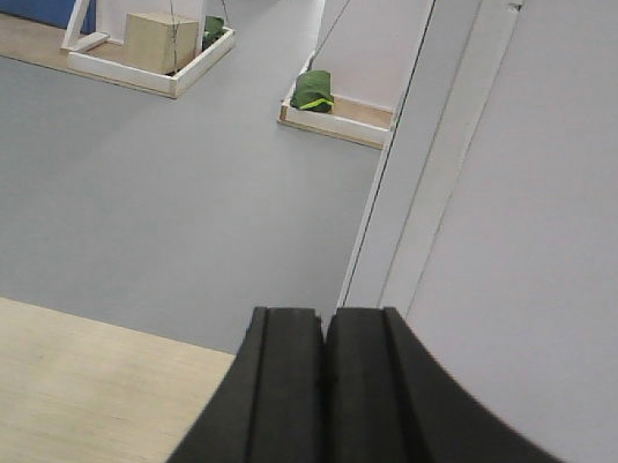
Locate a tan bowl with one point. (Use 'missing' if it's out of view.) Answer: missing
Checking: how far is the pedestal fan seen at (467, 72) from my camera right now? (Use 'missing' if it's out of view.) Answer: missing
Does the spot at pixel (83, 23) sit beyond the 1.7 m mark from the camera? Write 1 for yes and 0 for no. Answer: 1
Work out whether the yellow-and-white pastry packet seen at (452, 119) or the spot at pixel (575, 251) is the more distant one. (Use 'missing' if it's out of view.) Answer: missing
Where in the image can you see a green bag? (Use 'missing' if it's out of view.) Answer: (312, 88)
